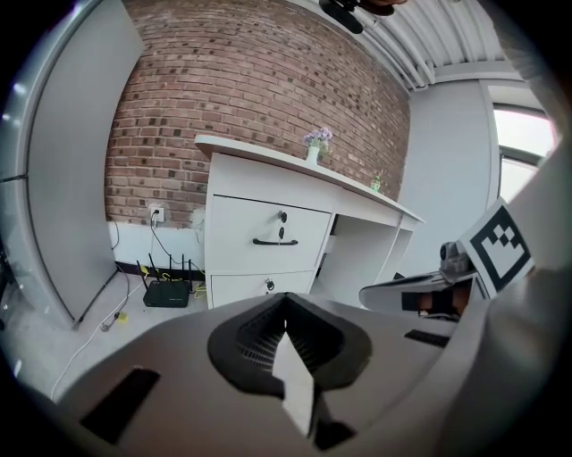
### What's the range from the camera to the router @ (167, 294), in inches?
22.5 in

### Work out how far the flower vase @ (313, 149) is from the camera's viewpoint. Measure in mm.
649 mm

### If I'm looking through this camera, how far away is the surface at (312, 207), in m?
0.333 m

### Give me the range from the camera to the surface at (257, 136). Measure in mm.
699 mm

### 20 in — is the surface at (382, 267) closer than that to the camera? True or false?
false

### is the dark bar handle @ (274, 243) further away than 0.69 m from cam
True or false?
false

